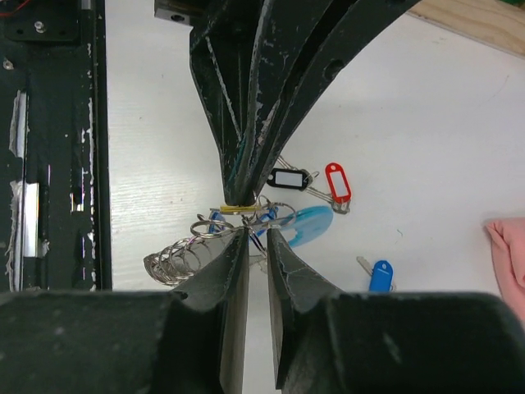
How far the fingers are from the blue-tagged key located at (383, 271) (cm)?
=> 23.9
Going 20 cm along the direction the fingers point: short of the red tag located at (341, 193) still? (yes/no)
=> No
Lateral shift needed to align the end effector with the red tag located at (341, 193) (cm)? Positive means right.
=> 9.1
